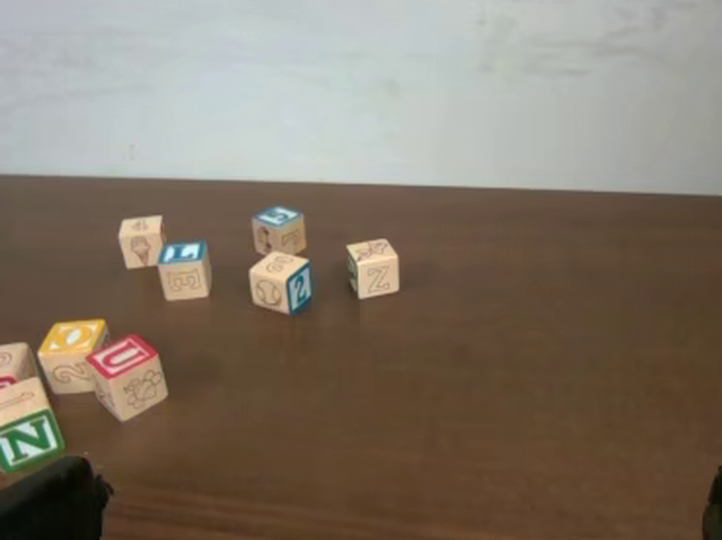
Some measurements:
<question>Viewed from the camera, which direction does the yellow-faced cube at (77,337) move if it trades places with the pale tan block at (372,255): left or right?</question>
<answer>right</answer>
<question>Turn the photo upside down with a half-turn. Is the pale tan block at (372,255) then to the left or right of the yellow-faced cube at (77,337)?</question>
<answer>left</answer>
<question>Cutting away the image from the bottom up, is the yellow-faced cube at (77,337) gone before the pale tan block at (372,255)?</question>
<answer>yes</answer>
